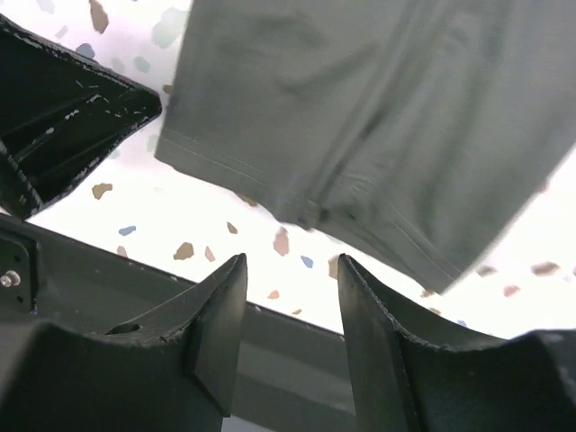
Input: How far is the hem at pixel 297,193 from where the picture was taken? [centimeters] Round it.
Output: Roughly 20 centimeters.
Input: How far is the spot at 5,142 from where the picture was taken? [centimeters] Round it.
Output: Roughly 12 centimeters.
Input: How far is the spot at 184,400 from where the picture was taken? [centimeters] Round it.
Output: Roughly 7 centimeters.
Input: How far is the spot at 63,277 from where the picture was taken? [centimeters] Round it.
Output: Roughly 29 centimeters.
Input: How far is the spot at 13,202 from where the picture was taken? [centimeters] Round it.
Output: Roughly 12 centimeters.
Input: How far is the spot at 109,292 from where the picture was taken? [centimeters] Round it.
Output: Roughly 28 centimeters.
